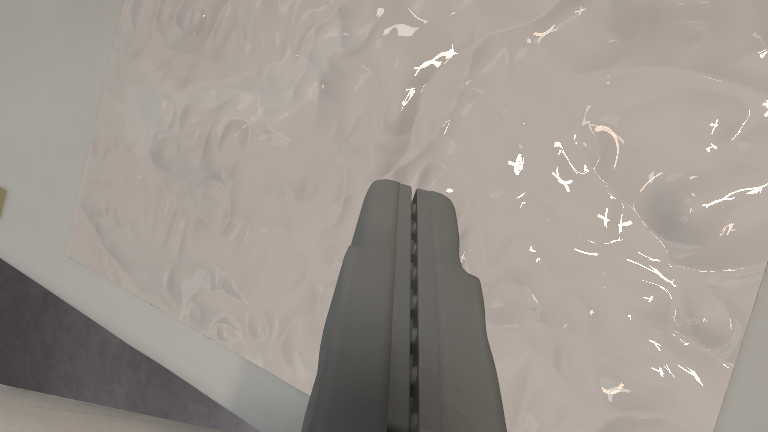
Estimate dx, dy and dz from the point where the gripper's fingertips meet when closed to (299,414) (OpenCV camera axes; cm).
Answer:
(-3.8, 8.5, 4.0)

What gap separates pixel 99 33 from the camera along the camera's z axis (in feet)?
0.897

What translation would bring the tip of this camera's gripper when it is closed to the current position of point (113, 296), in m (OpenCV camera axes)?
(-0.145, 0.050, 0.103)

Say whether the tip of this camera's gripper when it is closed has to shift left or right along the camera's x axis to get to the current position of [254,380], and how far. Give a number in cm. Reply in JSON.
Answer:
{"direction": "left", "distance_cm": 5.9}

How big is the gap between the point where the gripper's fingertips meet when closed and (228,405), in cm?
12.8

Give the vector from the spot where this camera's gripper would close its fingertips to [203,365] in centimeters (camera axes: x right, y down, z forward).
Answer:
(-8.5, 7.4, 6.7)

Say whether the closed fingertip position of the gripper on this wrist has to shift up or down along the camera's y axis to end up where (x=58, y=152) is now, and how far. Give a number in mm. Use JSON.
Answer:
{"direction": "up", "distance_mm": 29}

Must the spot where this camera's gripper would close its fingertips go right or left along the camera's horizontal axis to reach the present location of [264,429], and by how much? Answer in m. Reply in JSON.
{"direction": "left", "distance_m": 0.054}

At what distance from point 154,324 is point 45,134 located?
0.153 m

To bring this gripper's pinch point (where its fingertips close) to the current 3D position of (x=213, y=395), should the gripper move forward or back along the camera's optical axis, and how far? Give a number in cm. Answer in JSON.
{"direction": "forward", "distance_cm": 6.3}

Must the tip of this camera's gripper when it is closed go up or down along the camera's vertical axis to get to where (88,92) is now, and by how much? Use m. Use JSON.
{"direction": "up", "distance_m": 0.061}

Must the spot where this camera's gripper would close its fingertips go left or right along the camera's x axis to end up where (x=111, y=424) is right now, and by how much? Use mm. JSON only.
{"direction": "left", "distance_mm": 30}

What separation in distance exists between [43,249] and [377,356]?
0.292 meters

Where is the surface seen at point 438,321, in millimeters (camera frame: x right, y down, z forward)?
(9, 18, 84)

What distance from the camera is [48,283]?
0.921 feet

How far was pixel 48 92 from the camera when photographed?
0.296 m

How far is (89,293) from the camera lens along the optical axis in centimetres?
26.0

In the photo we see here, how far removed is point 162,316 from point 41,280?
0.368ft

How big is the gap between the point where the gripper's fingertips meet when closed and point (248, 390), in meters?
0.115

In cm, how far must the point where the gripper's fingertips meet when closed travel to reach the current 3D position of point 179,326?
13.9
